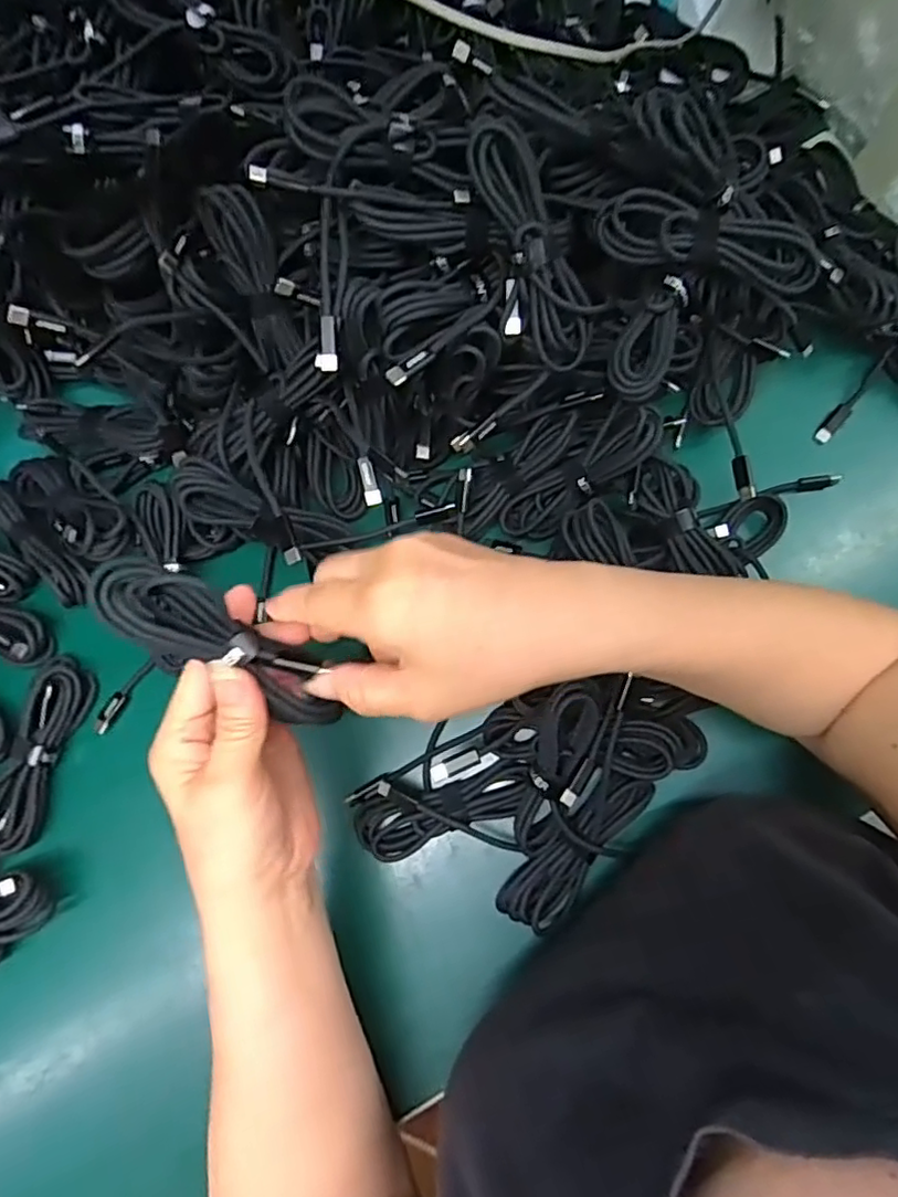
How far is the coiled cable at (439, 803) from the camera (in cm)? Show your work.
Edges: (347, 804), (533, 787)
Real size ≈ 10.9 cm
Apparent size = sqrt((533 - 347)^2 + (804 - 787)^2) = 187 px
Focal length ≈ 650 px
Distance from the camera = focal length * real size / apparent size = 650 * 10.9 / 187 = 37.9 cm
